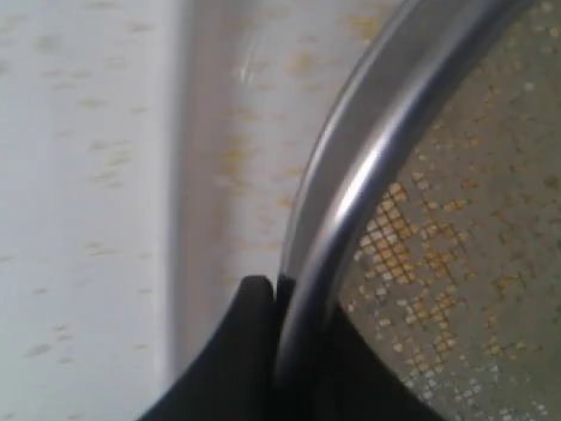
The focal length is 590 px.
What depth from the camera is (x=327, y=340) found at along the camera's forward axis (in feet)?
0.299

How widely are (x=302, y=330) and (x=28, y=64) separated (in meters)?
0.101

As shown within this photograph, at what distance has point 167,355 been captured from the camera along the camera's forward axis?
18.3cm

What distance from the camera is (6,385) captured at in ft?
0.586

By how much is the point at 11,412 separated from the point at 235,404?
0.136m

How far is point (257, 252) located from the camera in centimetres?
17.7

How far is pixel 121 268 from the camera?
172 mm

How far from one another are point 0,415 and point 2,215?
0.214 ft

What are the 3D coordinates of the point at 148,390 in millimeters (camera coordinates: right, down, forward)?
(-42, 56, 192)

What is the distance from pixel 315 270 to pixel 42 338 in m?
0.121

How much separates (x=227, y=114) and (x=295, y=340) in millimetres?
84

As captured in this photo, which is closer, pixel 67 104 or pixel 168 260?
pixel 67 104

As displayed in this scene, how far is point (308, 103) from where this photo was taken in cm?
16.1

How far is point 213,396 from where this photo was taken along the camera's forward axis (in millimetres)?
78

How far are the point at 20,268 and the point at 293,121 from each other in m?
0.085

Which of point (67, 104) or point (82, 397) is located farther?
point (82, 397)

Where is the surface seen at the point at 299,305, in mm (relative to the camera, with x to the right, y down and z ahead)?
(3, 14, 87)

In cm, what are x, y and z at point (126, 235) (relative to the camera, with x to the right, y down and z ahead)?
(-4.4, 0.7, 16.8)

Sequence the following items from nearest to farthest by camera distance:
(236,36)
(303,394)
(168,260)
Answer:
(303,394) → (236,36) → (168,260)

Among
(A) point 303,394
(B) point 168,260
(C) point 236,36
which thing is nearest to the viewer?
(A) point 303,394

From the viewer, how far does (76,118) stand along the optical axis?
151 millimetres

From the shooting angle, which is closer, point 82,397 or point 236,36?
point 236,36

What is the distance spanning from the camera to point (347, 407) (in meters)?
0.075
